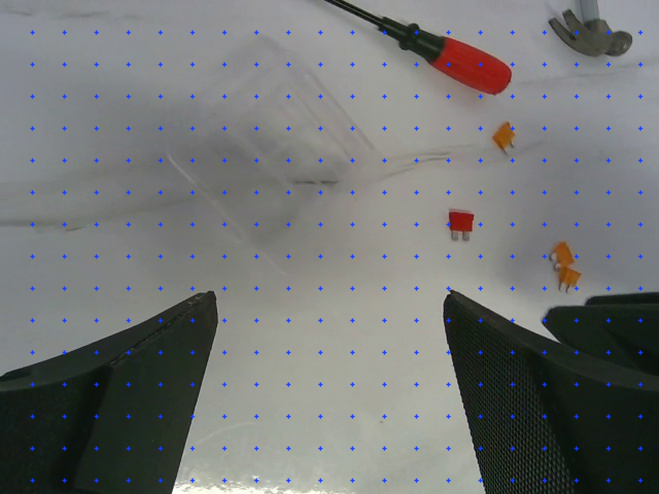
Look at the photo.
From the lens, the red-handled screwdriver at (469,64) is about 26.3 centimetres away.
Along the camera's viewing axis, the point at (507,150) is 29.8 centimetres out.
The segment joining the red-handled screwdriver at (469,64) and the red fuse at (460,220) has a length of 10.3 centimetres.
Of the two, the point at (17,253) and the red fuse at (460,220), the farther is the red fuse at (460,220).
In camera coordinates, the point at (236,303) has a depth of 20.8 centimetres.
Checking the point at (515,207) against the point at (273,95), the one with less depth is the point at (273,95).
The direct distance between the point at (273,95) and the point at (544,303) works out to 24.6 centimetres.
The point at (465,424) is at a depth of 26.5 centimetres.
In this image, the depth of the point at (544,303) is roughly 30.5 centimetres.
